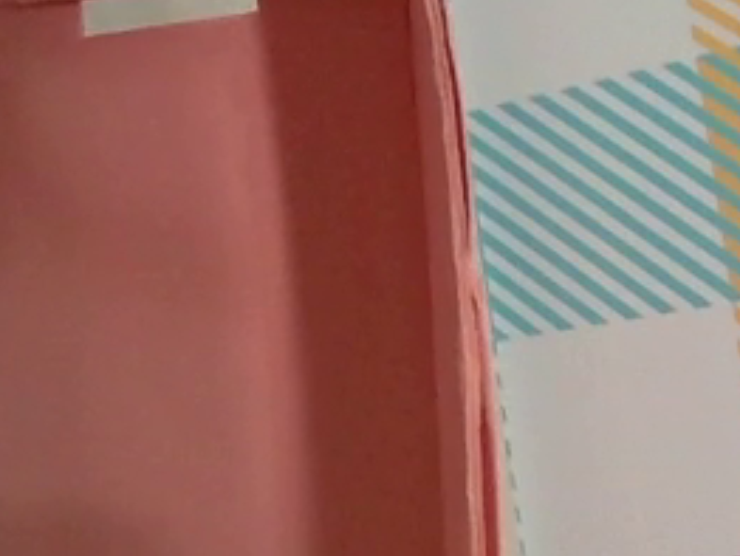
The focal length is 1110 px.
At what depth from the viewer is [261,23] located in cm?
15.4

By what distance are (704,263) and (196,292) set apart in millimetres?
266

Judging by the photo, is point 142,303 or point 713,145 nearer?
point 142,303

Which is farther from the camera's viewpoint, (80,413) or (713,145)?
(713,145)

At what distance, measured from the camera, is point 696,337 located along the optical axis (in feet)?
1.227

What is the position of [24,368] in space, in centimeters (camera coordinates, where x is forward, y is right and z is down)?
(14.5, -4.4, 1.2)

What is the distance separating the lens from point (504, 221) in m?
0.408

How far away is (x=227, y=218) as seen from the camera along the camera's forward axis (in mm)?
149

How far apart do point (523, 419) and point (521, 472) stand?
0.064 feet

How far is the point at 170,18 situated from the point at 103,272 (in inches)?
1.39

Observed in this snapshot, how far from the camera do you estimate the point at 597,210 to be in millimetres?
393

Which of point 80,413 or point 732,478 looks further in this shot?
point 732,478

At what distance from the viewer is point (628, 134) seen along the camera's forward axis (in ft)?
1.281

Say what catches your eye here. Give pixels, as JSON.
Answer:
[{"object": "upright wall", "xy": [444, 266]}]

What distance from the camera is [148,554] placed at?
140mm

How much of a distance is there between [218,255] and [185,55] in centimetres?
2.7

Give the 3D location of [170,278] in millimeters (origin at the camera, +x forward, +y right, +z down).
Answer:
(148, -26, 0)

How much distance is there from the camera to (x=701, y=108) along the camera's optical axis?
0.380 metres
